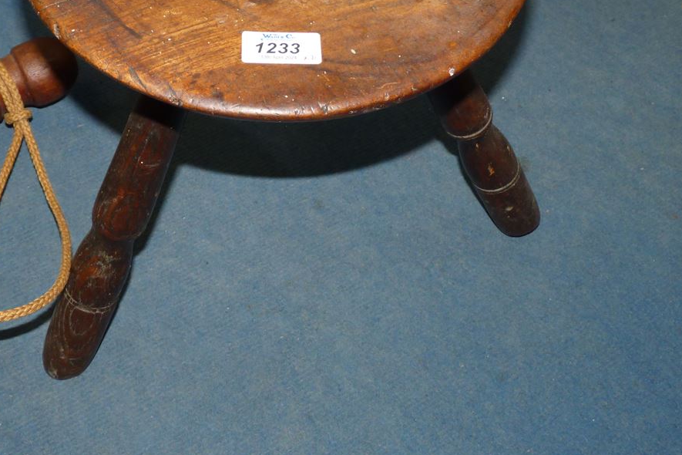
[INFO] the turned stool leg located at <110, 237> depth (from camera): 77 cm.
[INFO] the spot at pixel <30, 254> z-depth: 89 cm.
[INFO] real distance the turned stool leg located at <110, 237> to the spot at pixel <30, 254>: 14 cm.
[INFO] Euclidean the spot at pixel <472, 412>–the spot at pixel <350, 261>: 12 cm.
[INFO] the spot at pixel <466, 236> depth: 91 cm.
